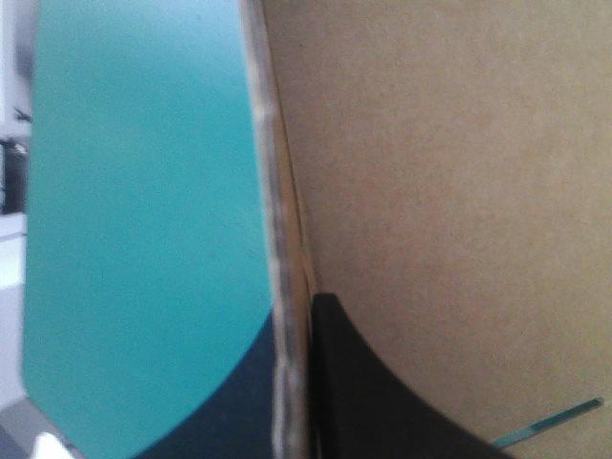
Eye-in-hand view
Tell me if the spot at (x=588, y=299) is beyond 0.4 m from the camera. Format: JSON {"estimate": false}
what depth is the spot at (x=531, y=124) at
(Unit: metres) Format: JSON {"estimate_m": 0.234}
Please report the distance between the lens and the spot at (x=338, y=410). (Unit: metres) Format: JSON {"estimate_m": 0.070}
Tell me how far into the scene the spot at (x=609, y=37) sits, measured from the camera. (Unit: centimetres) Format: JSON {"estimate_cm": 21.5}
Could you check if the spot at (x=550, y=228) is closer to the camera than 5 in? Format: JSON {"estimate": false}
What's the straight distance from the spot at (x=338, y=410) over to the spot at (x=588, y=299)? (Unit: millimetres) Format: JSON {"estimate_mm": 214}
